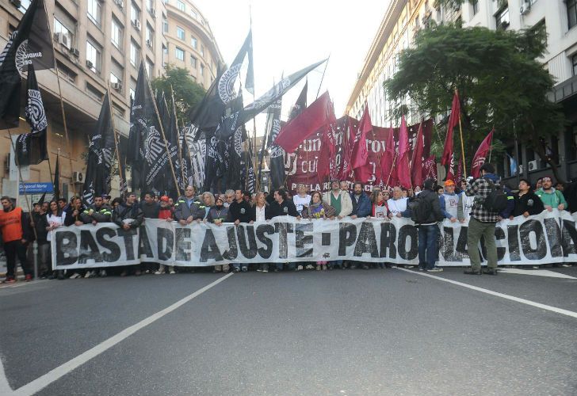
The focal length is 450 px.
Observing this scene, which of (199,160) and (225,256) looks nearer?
(225,256)

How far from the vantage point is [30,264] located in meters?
10.1

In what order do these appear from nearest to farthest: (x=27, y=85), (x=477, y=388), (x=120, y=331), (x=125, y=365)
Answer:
(x=477, y=388), (x=125, y=365), (x=120, y=331), (x=27, y=85)

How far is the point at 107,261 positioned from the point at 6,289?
2.17m

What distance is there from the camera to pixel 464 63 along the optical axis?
19078 millimetres

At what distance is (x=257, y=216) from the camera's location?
10461mm

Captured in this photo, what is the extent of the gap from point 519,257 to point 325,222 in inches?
160

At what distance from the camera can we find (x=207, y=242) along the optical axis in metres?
10.1

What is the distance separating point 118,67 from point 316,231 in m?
27.7

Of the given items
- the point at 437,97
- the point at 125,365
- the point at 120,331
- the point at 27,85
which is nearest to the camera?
the point at 125,365

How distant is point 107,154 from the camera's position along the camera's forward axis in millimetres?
12773

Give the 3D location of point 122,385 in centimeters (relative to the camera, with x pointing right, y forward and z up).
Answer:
(-98, 268, -111)

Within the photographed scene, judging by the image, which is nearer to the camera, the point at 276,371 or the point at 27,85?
the point at 276,371

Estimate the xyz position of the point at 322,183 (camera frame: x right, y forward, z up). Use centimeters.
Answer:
(102, 1346, 43)

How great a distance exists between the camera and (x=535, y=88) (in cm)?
1898

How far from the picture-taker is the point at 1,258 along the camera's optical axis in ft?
42.8

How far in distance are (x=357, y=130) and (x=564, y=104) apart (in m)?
12.7

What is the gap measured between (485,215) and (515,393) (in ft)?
20.3

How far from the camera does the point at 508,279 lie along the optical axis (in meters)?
7.06

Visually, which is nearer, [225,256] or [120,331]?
[120,331]

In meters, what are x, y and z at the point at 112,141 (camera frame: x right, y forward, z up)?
(-5.03, 12.95, 1.62)

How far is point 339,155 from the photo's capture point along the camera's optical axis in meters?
13.9

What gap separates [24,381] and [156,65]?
42.3 metres
